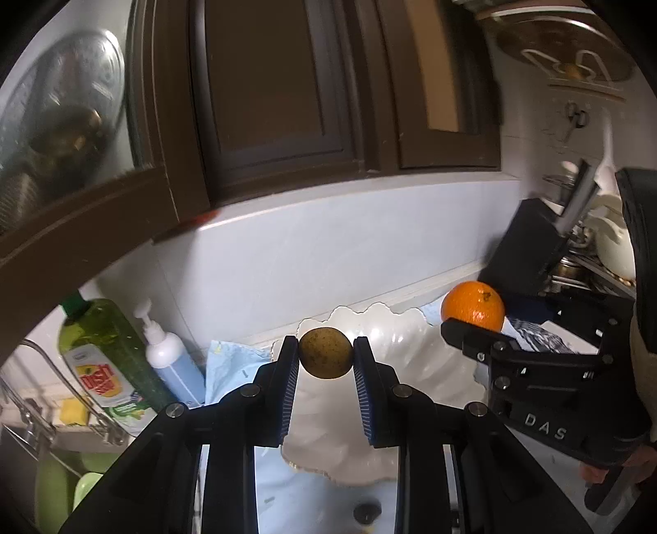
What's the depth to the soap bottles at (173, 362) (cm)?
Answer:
About 27.6 cm.
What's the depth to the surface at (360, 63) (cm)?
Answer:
About 32.5 cm.
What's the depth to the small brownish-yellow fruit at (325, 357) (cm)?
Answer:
About 11.0 cm.
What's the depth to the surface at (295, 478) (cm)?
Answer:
About 22.7 cm.
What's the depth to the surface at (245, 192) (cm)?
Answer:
About 38.1 cm.
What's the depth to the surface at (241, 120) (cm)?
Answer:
About 37.1 cm.
